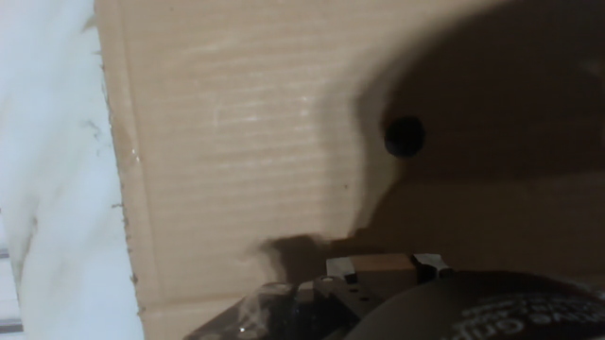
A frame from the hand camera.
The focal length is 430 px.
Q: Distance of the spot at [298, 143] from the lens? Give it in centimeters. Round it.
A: 17 centimeters.
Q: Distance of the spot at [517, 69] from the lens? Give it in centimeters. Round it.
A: 16 centimeters.
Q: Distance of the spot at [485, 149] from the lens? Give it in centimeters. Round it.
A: 17 centimeters.
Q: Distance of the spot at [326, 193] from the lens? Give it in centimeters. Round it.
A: 17 centimeters.
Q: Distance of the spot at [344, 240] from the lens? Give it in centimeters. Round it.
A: 17 centimeters.
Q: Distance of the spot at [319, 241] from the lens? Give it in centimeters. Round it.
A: 17 centimeters.
